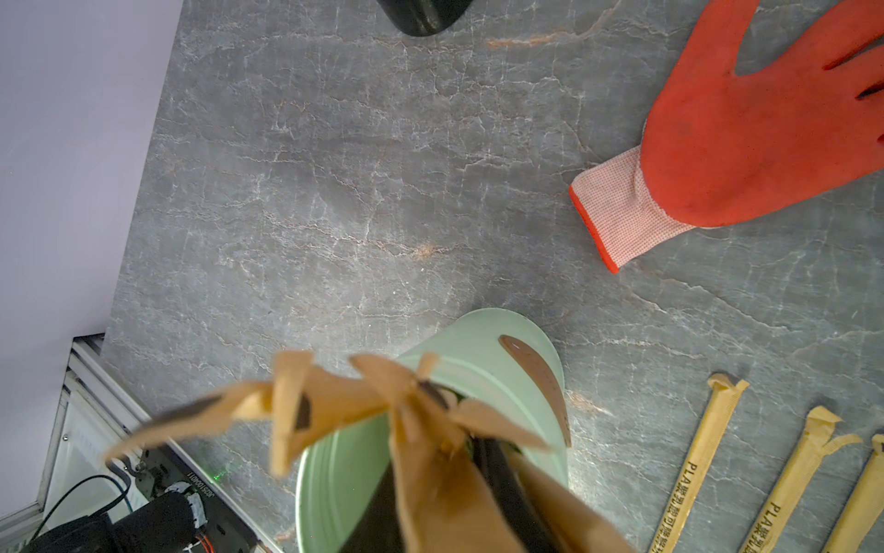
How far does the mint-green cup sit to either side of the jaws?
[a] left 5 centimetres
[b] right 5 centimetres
a
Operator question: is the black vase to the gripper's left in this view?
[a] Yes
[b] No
a
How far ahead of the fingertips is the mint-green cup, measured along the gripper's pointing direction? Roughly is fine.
3 centimetres
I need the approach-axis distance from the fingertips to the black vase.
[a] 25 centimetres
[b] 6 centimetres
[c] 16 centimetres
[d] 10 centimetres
a
